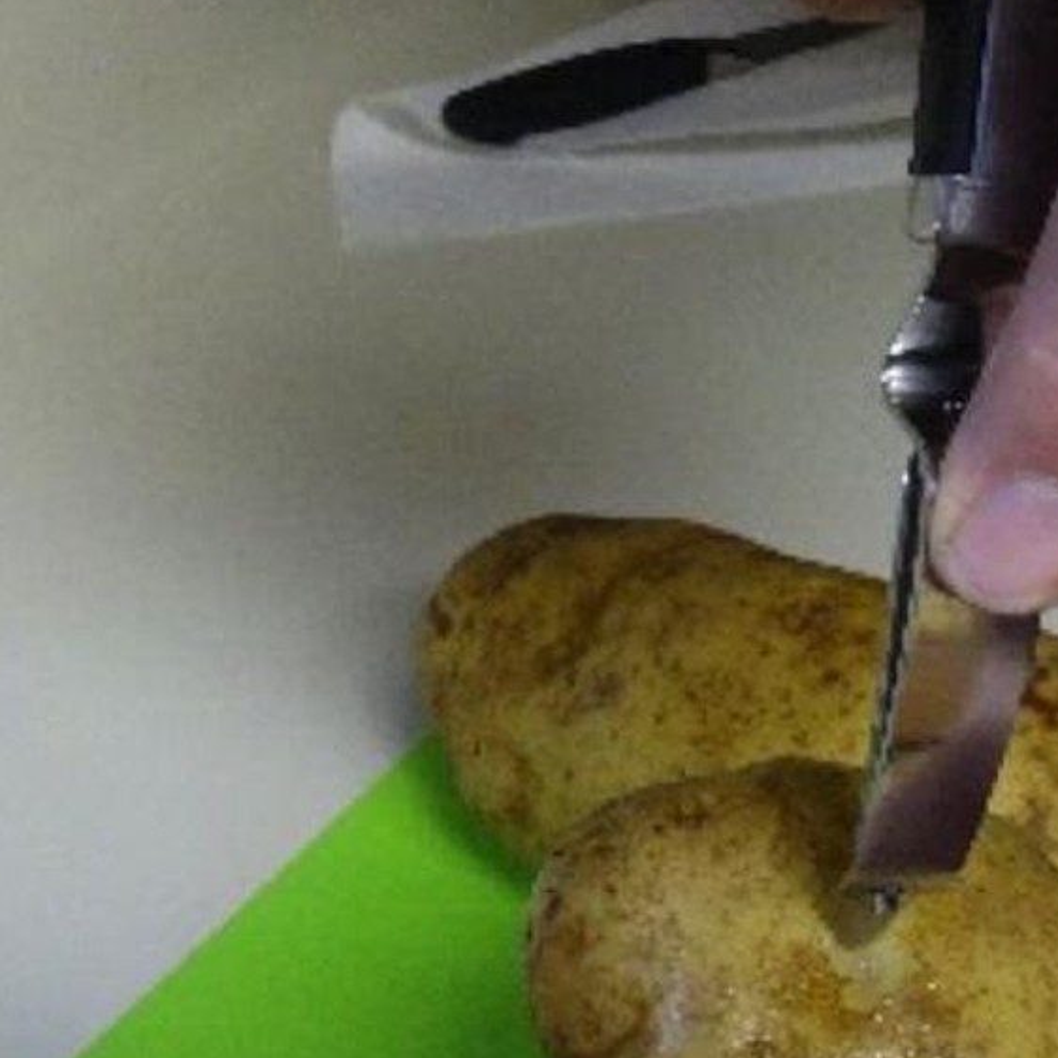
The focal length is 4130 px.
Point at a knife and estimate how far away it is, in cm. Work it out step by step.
Location: (624, 81)
Edge pixels: (443, 123), (878, 23)
Span in pixels = sqrt((878 - 443)**2 + (123 - 23)**2) = 446 px
Actual span ~ 8.3 cm
Depth = focal length * actual span / span in pixels = 4130 * 8.3 / 446 = 76.9 cm
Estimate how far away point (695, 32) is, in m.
0.799
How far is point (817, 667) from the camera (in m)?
0.552
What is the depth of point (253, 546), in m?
0.664
